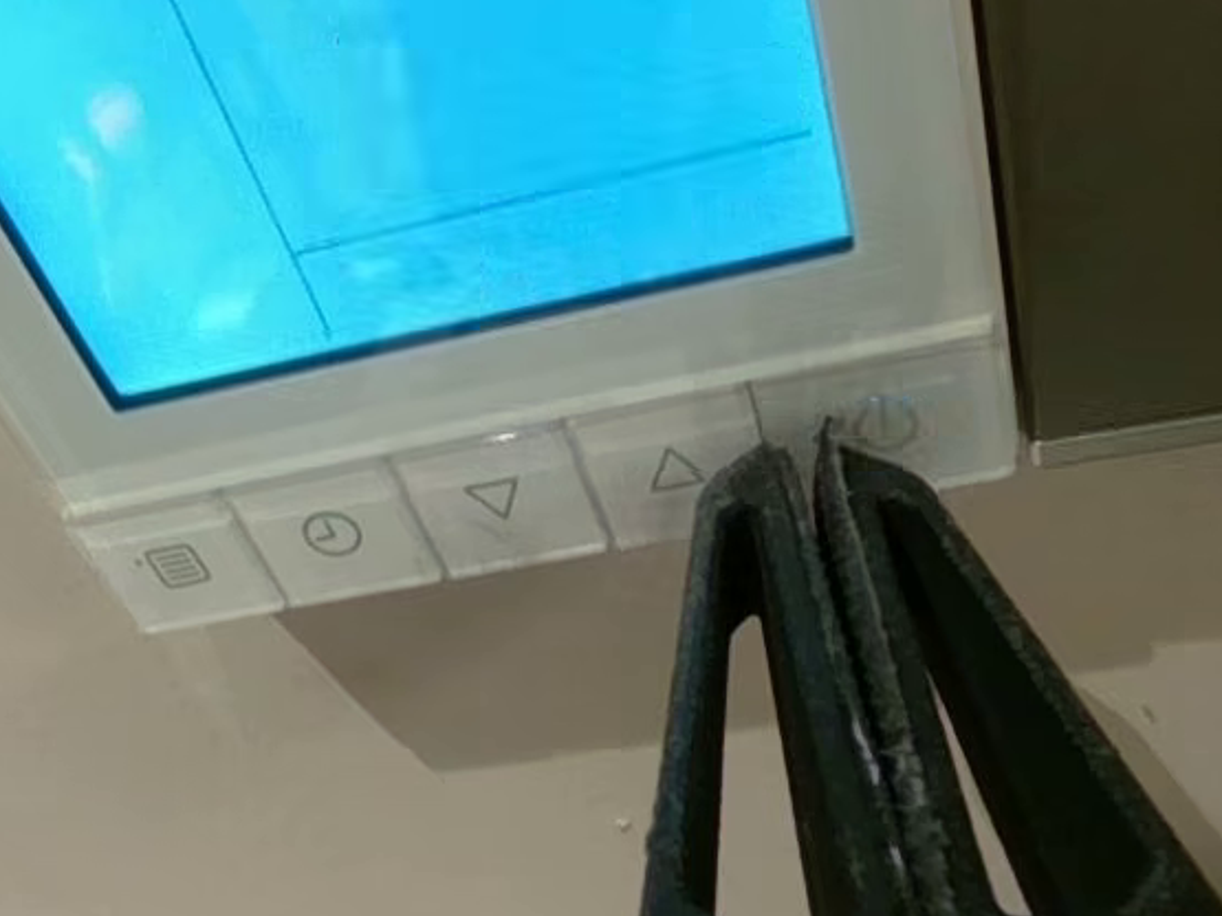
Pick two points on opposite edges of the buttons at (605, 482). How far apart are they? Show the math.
True span ≈ 8.2 cm
Endpoints: (109, 581), (1012, 402)
Apparent span = √((1012 − 109)² + (581 − 402)²) = 921 px
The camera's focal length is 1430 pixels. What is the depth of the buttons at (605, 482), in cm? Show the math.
Depth = focal length × true span / apparent span = 1430 × 8.2 / 921 = 12.7 cm
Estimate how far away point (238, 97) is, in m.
0.103
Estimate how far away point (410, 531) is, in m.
0.127
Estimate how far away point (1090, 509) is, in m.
0.145
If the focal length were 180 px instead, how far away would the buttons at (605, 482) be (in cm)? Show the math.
Depth = focal length × true span / apparent span = 180 × 8.2 / 921 = 1.6 cm
